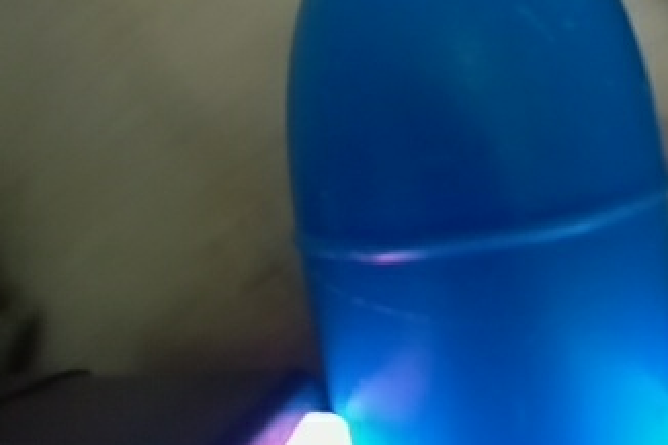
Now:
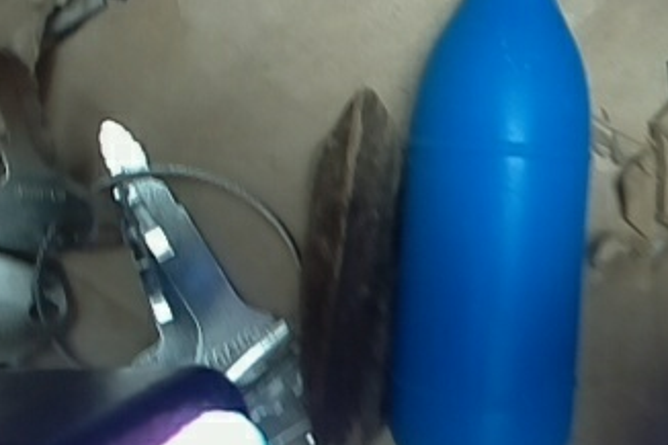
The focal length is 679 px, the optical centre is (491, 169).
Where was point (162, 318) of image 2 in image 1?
out of view
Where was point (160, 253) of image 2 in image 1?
out of view
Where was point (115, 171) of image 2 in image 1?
out of view
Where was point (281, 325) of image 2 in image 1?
out of view
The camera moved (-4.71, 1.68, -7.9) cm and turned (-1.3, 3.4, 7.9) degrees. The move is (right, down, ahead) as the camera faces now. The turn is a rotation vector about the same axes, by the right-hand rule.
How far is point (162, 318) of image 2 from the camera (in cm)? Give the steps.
Match in image 1: out of view, so can't triangulate
Depth ≈ 13.0 cm
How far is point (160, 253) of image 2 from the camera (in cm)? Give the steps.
Match in image 1: out of view, so can't triangulate
Depth ≈ 12.9 cm
